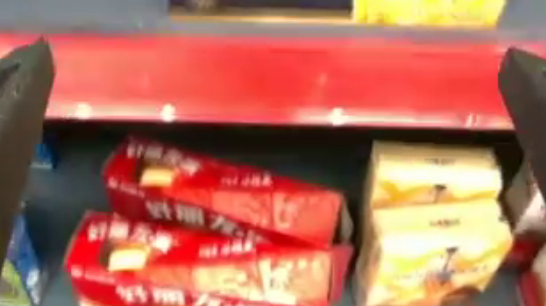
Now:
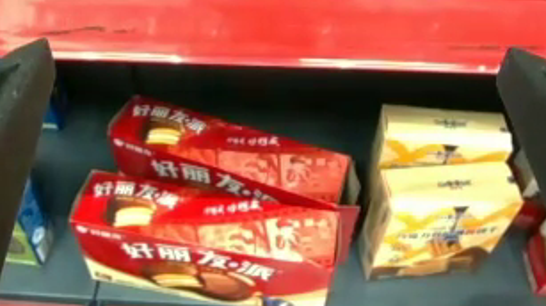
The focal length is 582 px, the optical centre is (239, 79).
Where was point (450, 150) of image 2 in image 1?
[440, 189]
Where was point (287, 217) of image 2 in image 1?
[280, 258]
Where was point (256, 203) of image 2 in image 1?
[250, 244]
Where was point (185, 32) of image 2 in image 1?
[178, 89]
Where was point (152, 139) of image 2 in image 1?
[146, 180]
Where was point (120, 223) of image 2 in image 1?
[114, 266]
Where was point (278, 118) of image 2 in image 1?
[271, 156]
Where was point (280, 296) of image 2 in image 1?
out of view
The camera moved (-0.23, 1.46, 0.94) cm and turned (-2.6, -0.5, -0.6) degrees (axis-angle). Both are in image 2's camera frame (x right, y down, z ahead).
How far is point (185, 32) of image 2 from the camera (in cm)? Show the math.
Same point in image 1: (178, 89)
Lens distortion: small
Without the rotation = (178, 89) rotated by (2.6, 0.5, 0.6) degrees = (183, 62)
Disparity in y = 62 - 32 = 30 px
Pixels from centre = 62 - 79 = -17 px
Depth = (focal length * move down - pixels from centre * move ahead) / disparity = (582 * 1.46 - (-17) * 0.94) / 30 = (849.72 - (-15.98)) / 30 = 865.7 / 30 = 28.9 cm
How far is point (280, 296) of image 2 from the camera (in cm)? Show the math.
Same point in image 1: out of view, so can't triangulate
Estimated depth: about 54.3 cm
